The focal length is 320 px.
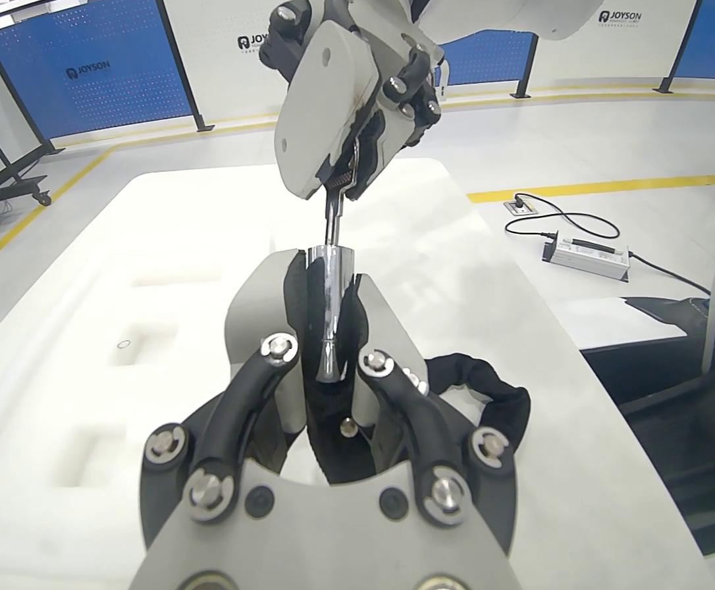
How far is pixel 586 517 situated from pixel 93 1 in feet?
11.725

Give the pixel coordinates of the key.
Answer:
(334, 224)

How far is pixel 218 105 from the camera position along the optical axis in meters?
2.588

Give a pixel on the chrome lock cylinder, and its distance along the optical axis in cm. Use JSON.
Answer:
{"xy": [329, 305], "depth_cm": 10.8}

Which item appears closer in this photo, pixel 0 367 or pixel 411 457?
pixel 411 457

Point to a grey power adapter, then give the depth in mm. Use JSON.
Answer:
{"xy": [588, 253], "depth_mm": 1163}

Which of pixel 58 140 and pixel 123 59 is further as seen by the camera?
pixel 58 140

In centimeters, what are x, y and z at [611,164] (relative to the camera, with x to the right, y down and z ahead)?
(143.5, -73.0, 178.5)

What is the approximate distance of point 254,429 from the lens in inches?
3.02

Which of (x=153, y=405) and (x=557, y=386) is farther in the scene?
(x=557, y=386)

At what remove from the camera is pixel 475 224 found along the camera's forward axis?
439 millimetres

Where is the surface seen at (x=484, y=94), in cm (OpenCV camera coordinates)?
(111.2, -174.8, 271.5)

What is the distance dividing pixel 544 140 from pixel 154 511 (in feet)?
8.458

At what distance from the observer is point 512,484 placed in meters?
0.067

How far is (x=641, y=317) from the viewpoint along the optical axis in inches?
24.13

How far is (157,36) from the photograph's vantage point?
2143mm

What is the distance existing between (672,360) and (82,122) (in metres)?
3.954

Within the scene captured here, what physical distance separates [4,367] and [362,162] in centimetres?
39.3

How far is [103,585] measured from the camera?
139 millimetres

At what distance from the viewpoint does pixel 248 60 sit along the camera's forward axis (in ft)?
7.791
